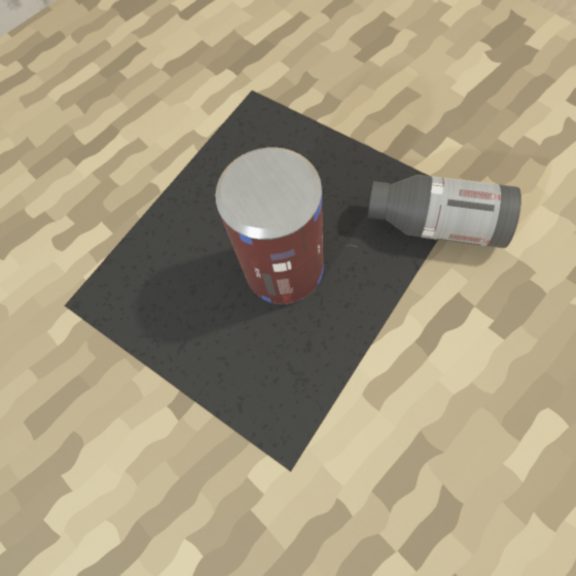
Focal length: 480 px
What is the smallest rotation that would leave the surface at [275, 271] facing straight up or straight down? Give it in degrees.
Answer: 90 deg
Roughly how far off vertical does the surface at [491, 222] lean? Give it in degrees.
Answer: 45 deg
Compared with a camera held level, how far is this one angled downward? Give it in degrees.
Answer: 68 deg
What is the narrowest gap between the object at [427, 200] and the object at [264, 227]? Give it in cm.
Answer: 5 centimetres
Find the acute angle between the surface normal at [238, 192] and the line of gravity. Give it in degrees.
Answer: 0 deg
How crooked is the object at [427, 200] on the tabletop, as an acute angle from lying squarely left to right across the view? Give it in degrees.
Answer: 12 deg
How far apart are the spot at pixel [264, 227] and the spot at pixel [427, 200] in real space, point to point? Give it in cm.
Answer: 15 centimetres
